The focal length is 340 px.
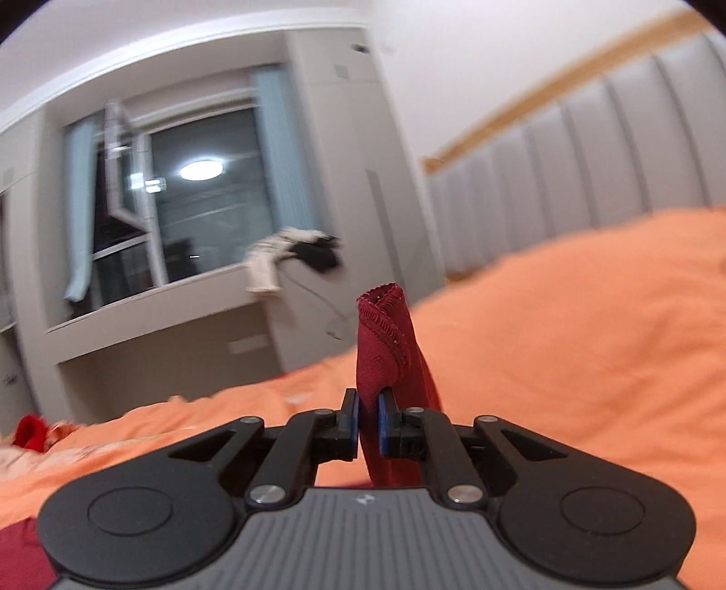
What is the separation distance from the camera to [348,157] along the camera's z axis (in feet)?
5.858

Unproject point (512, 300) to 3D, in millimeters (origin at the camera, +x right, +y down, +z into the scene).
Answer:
(155, -19, 339)

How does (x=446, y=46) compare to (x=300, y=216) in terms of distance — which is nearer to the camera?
(x=446, y=46)

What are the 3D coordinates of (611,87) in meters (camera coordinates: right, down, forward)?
(0.588, -0.558, 0.502)

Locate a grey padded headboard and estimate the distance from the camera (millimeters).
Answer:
[590,173], 667 millimeters

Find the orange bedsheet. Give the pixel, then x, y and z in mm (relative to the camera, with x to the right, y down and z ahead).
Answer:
[567,363], at (177, 41, 260)

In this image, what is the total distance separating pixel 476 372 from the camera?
0.312 metres

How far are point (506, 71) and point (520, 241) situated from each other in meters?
0.705

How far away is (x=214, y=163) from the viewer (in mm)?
2303

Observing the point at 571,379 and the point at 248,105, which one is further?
the point at 248,105

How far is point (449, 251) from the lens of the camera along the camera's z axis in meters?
1.397

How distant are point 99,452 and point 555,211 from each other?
4.000 feet

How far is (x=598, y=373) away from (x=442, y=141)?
1.615 metres

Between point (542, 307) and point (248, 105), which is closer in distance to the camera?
point (542, 307)

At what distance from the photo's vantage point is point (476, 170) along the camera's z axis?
108.0 cm

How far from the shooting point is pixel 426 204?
75.40 inches

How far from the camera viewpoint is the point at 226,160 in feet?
7.665

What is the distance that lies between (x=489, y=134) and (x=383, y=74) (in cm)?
131.9

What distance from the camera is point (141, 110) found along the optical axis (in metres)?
1.812
